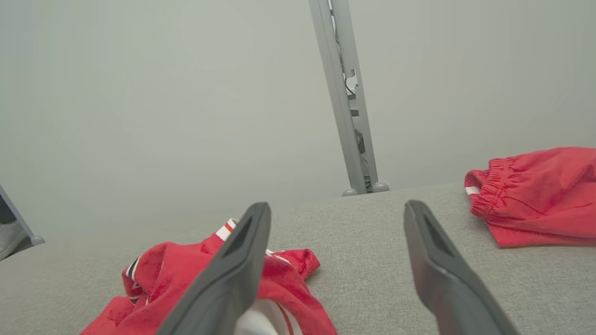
Operator: Camera distance of the spot at [580, 178]? No need to be exact. Write numbers in words.
Robot: twenty-eight centimetres
Operator: Camera distance of the shorts located at [568, 195]? No need to be exact. Write numbers in words.
Robot: twenty-seven centimetres
Operator: Camera distance of the spot at [211, 200]? No need to be exact. Write numbers in words.
Robot: eighty-six centimetres
Operator: Camera distance of the spot at [114, 196]? No need to be exact. Write numbers in words.
Robot: ninety-three centimetres
Operator: Camera distance of the spot at [451, 131]? No need to be exact. Write numbers in words.
Robot: sixty-seven centimetres
Operator: Camera distance of the spot at [356, 115]? No need to be exact. Write numbers in words.
Robot: seventy-one centimetres
Operator: Report the depth value at the spot at [479, 131]. No need to be exact. Write numbers in words.
Robot: sixty-six centimetres
